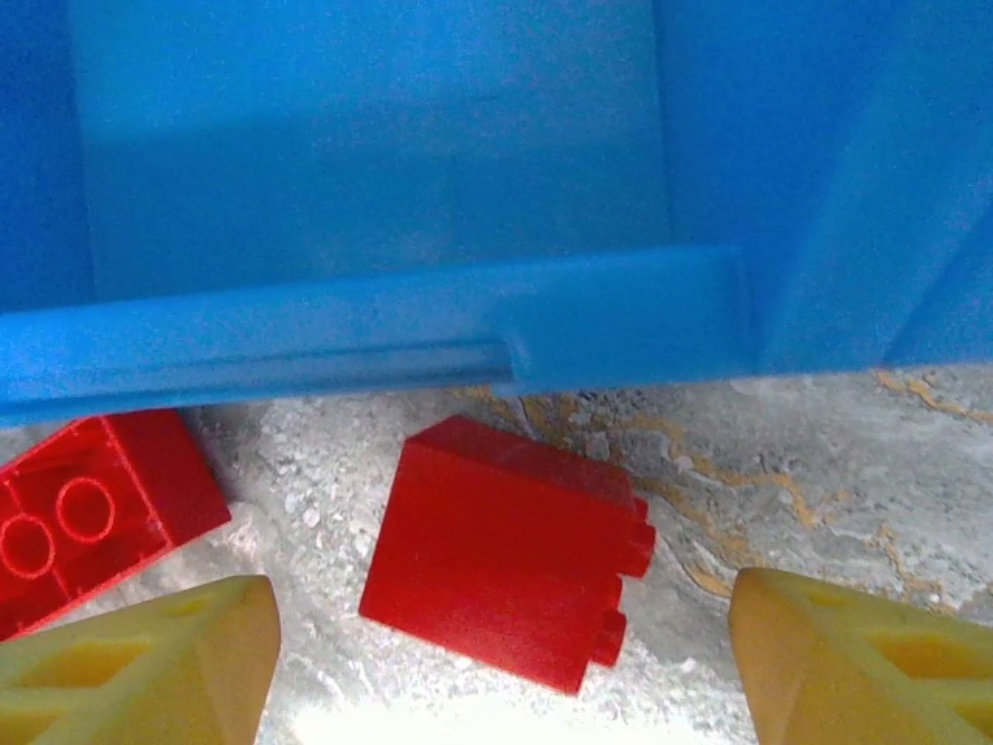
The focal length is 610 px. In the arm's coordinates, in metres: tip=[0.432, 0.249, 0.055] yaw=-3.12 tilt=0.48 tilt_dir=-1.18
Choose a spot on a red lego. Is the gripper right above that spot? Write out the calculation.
Red lego: at (508, 539)
Where the gripper would land: (508, 596)
Gap right in the picture ~ 0.000 m
Gap up in the picture ~ 0.009 m
Picture right, in the arm's axes = (cos(yaw), sin(yaw)) = (cos(-3.12), sin(-3.12)) = (-1.000, -0.022)
Picture up, in the arm's axes = (-sin(yaw), cos(yaw)) = (0.022, -1.000)
Move = gap right * picture right + gap up * picture up = 0.000 * (-1.000, -0.022) + 0.009 * (0.022, -1.000) = (0.000, -0.009) m
Goal = tip + move = (0.432, 0.249) + (0.000, -0.009) = (0.432, 0.240) m
Distance to move = sqrt(0.000**2 + (-0.009)**2) = 0.009 m
Lined up (within 0.02 m)? 0.009 < 0.02, so yes
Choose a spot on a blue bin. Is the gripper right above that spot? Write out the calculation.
Blue bin: at (267, 197)
Where the gripper would land: (508, 596)
Gap right in the picture ~ -0.054 m
Gap up in the picture ~ 0.074 m
Picture right, in the arm's axes = (cos(yaw), sin(yaw)) = (cos(-3.12), sin(-3.12)) = (-1.000, -0.022)
Picture up, in the arm's axes = (-sin(yaw), cos(yaw)) = (0.022, -1.000)
Move = gap right * picture right + gap up * picture up = -0.054 * (-1.000, -0.022) + 0.074 * (0.022, -1.000) = (0.056, -0.073) m
Goal = tip + move = (0.432, 0.249) + (0.056, -0.073) = (0.488, 0.176) m
Distance to move = sqrt(0.056**2 + (-0.073)**2) = 0.092 m
Lined up (within 0.02 m)? 0.092 >= 0.02, so no
